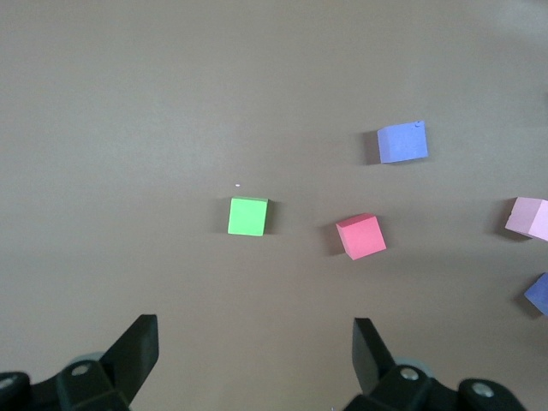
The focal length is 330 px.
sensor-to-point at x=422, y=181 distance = 61.0 centimeters.
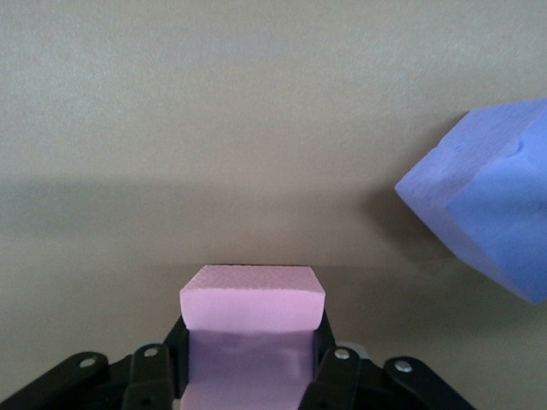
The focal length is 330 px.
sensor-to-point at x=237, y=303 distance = 12.7 centimeters.
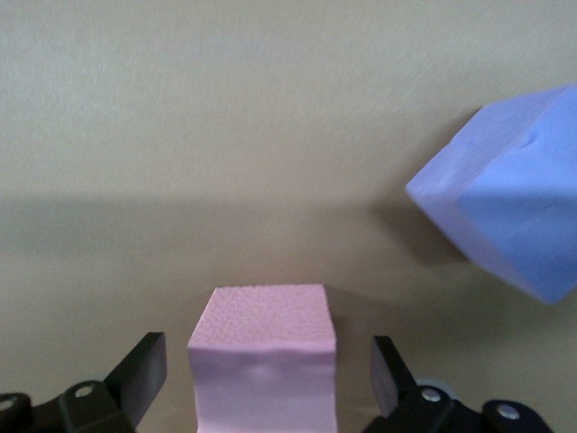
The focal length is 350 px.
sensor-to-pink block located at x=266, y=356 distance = 13.4 centimeters.
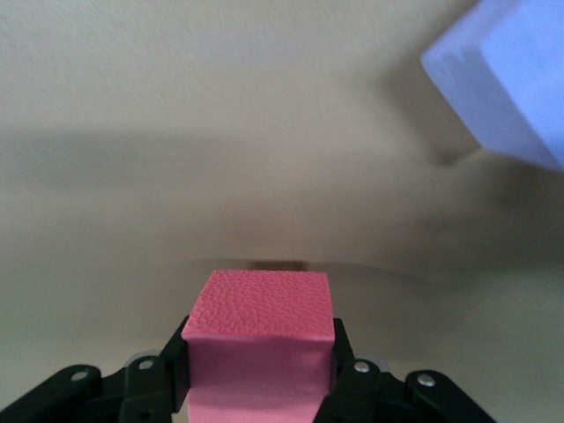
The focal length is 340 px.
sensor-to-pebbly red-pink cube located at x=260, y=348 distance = 13.0 centimeters.
